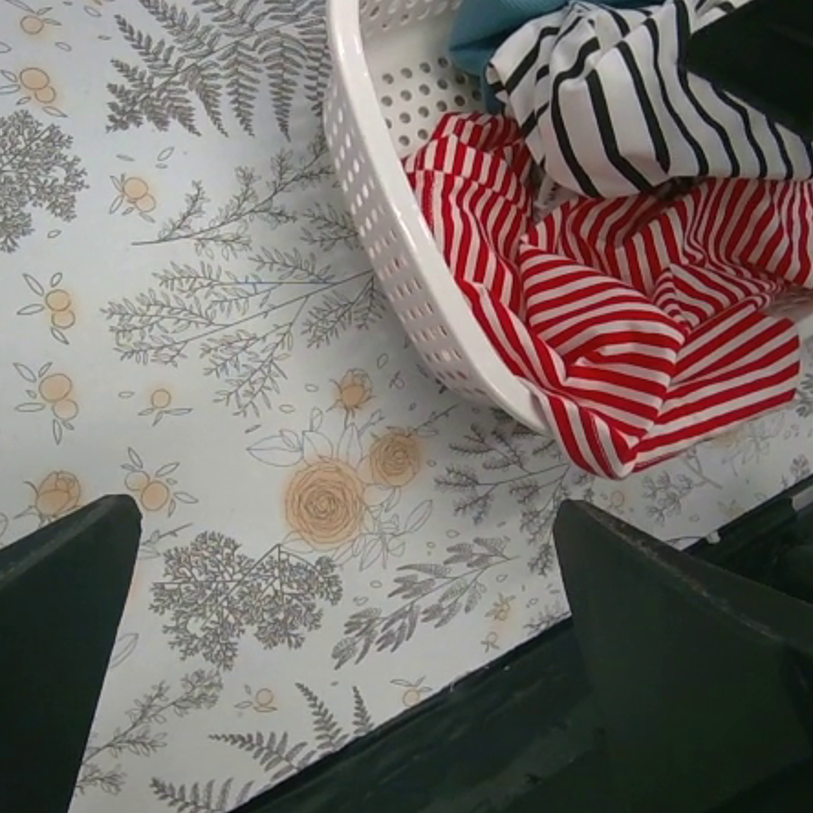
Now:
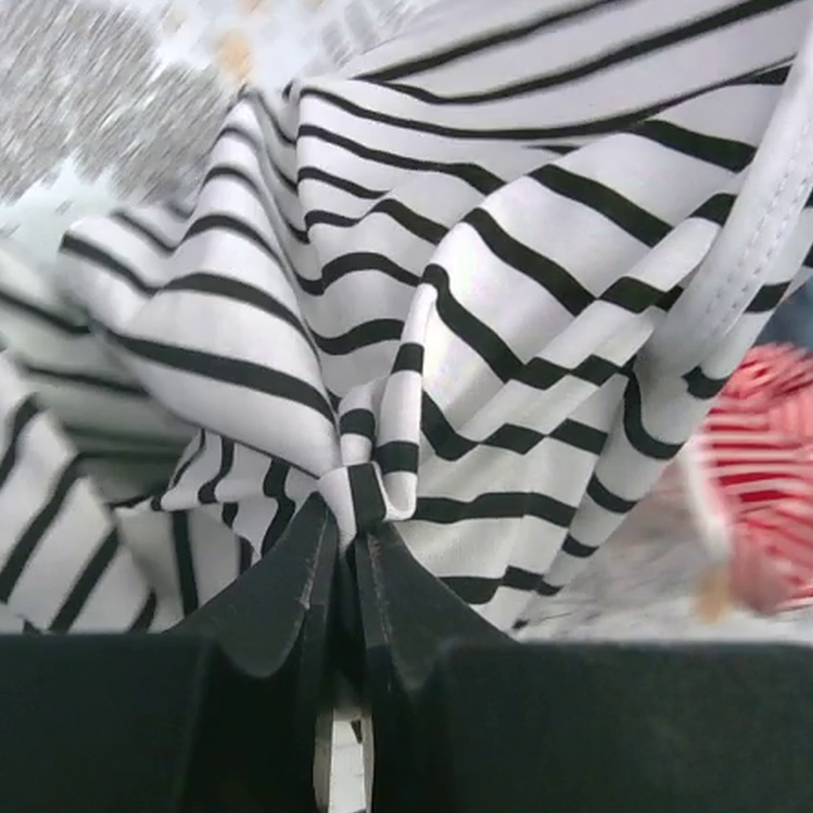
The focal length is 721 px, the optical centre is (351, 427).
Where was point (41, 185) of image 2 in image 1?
out of view
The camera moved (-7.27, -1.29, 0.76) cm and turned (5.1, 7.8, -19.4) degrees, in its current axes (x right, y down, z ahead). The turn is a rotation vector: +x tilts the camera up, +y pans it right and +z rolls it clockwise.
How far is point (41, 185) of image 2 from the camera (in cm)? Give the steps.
Same point in image 1: out of view, so can't triangulate
Depth ≈ 25.6 cm
